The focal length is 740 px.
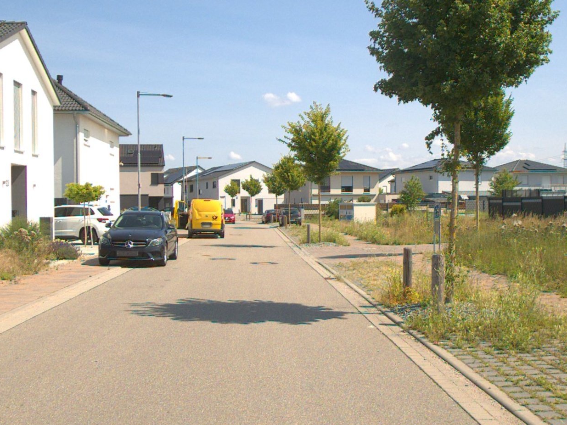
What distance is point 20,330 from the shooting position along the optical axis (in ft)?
30.7

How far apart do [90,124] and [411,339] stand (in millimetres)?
31532

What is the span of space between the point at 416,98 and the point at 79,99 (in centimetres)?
3503

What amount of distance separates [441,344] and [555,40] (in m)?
4.91

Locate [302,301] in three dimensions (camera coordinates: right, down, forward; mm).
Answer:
(325, 1444, 12577)

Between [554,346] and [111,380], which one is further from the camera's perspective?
[554,346]

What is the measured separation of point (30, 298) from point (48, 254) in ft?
21.4

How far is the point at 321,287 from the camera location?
15.1 meters

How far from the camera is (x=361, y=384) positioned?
6655 millimetres

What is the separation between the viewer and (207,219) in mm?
39396

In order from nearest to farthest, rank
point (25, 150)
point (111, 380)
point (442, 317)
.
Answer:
point (111, 380) → point (442, 317) → point (25, 150)

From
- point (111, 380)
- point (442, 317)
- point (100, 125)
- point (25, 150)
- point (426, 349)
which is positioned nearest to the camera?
point (111, 380)

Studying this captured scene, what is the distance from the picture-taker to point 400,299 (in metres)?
12.0

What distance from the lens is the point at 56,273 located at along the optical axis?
17.3 metres

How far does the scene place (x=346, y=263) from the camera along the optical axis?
21.1 meters

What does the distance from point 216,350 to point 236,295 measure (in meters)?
5.40

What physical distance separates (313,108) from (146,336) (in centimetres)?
2359

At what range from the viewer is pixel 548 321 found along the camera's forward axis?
9339mm

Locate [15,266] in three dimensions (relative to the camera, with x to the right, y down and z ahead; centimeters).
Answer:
(-587, 114, 1622)

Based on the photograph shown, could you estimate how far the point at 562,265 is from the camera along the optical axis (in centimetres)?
1343

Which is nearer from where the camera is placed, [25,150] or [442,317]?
[442,317]

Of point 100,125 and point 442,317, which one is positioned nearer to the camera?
point 442,317

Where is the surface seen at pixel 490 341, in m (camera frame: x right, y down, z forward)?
(2.36, 1.40, 8.47)
